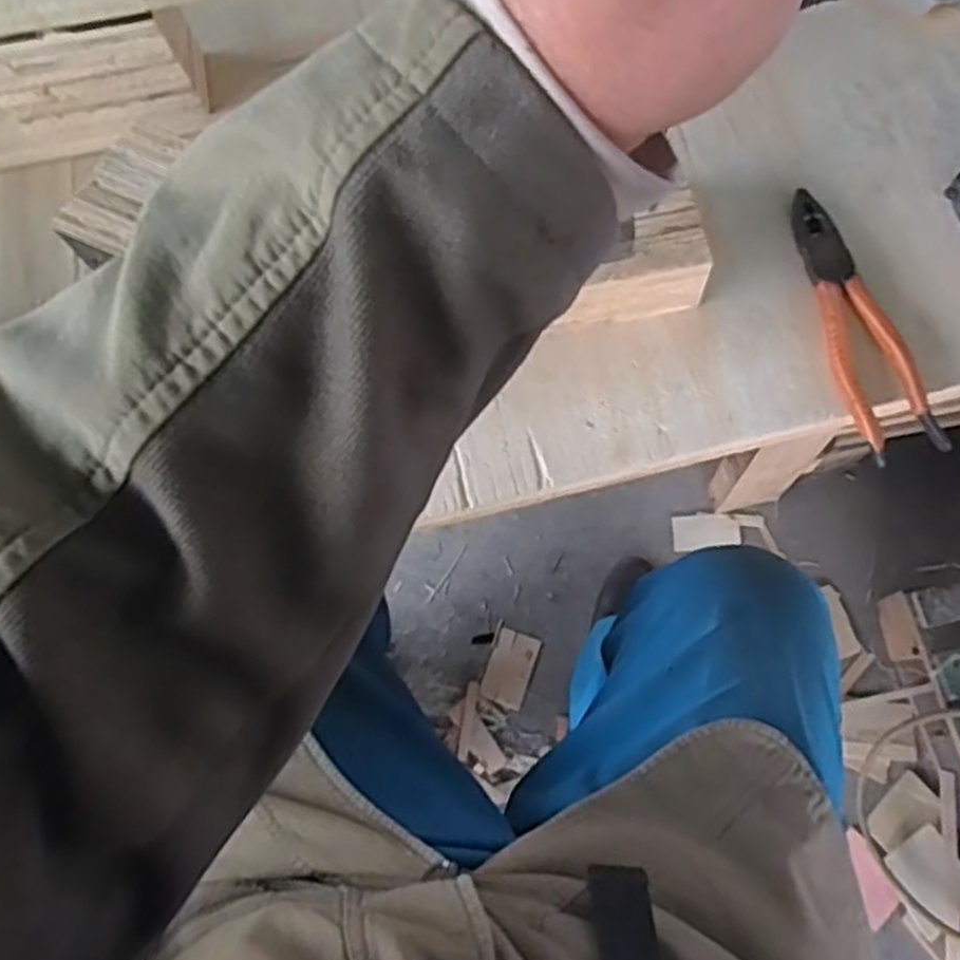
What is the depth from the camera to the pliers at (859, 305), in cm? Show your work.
Edge pixels: (796, 191), (948, 450)
Actual span across the line of sight ≈ 20.1 cm
Span in the image = √((948 - 796)² + (450 - 191)²) = 300 px
Focal length ≈ 820 px
Distance from the camera = focal length · actual span / span in the image = 820 · 20.1 / 300 = 54.9 cm
